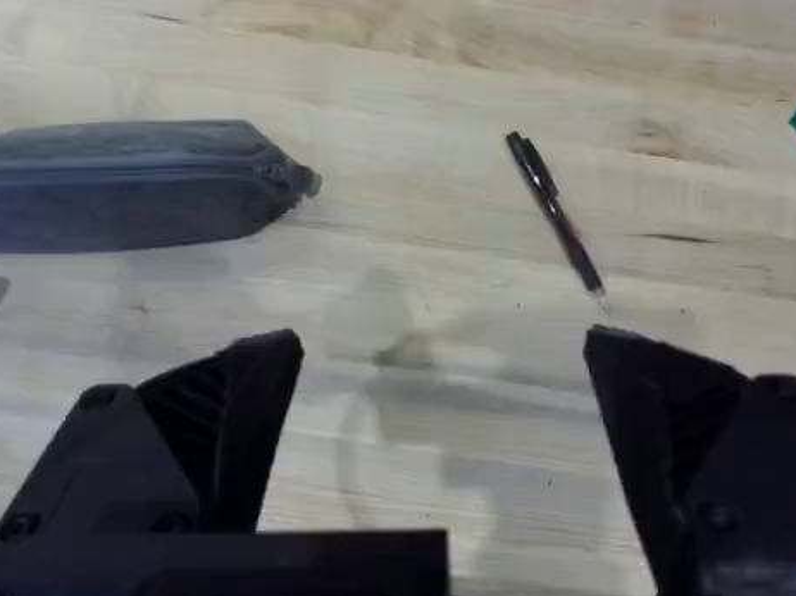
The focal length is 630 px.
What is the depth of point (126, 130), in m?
0.381
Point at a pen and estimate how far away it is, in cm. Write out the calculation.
Position in the image: (531, 166)
Edge pixels: (513, 133), (610, 310)
Apparent size = sqrt((610 - 513)^2 + (310 - 133)^2) = 202 px
True size: about 14.5 cm
Distance = focal length * true size / apparent size = 630 * 14.5 / 202 = 45.2 cm
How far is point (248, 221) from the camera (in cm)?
42.7
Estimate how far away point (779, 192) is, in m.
0.464
